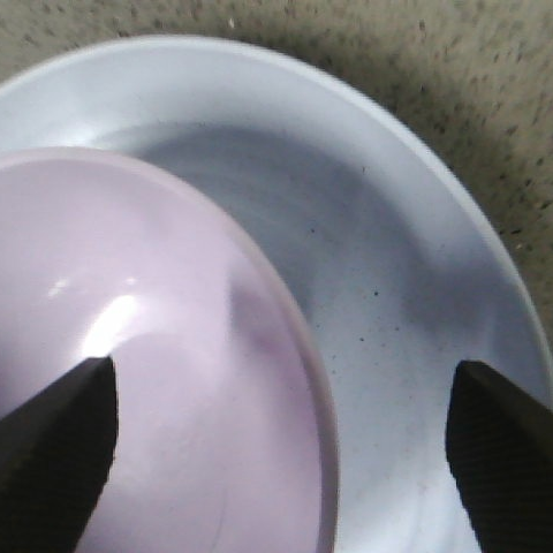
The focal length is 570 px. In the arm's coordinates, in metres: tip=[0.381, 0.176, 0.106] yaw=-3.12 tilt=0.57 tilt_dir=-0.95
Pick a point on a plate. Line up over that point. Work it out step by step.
Plate: pixel (407, 287)
Going straight down, the gripper lands at: (292, 399)
Gap right in the picture ≈ 0.021 m
Gap up in the picture ≈ 0.026 m
Picture right, in the arm's axes = (cos(yaw), sin(yaw)) = (cos(-3.12), sin(-3.12)) = (-1.000, -0.022)
Picture up, in the arm's axes = (-sin(yaw), cos(yaw)) = (0.022, -1.000)
Move = gap right × picture right + gap up × picture up = 0.021 × (-1.000, -0.022) + 0.026 × (0.022, -1.000) = (-0.020, -0.026) m
Target = tip + move = (0.381, 0.176) + (-0.020, -0.026) = (0.361, 0.150) m
Distance to move = √((-0.020)² + (-0.026)²) = 0.033 m
Lined up before the move (within 0.02 m)? 0.033 ≥ 0.02, so no
